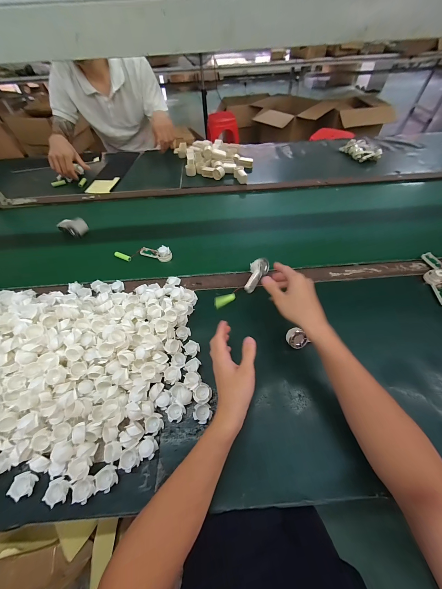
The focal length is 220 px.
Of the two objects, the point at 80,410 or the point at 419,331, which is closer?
the point at 80,410

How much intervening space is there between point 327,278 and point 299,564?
21.56 inches

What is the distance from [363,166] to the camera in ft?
3.237

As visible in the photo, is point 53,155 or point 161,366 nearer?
point 161,366

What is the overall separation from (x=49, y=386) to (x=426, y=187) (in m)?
1.678

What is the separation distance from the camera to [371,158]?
92.5 centimetres

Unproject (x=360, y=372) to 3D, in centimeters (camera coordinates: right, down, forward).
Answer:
(20.4, 11.4, 31.7)

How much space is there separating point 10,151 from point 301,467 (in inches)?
88.23

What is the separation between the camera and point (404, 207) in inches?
48.48

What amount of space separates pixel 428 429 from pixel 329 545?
0.907ft

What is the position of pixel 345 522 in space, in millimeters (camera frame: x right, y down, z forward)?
(360, 661, 628)

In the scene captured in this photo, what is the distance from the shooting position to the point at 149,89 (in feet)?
3.214

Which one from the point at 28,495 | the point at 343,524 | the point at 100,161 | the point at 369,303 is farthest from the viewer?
the point at 100,161

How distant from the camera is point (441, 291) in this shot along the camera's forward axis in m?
0.495

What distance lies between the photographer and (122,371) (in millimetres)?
391

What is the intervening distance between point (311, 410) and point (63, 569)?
86.7 cm

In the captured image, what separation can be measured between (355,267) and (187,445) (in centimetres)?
56.0

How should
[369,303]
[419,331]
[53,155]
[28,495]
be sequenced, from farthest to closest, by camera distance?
[53,155], [369,303], [419,331], [28,495]

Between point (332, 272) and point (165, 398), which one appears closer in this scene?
point (165, 398)

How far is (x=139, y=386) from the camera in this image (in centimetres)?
38.1

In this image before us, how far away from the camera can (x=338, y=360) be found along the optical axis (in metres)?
0.324

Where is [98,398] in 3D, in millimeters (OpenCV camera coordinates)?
(-218, 186, 386)

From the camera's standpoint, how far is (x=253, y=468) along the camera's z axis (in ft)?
1.137
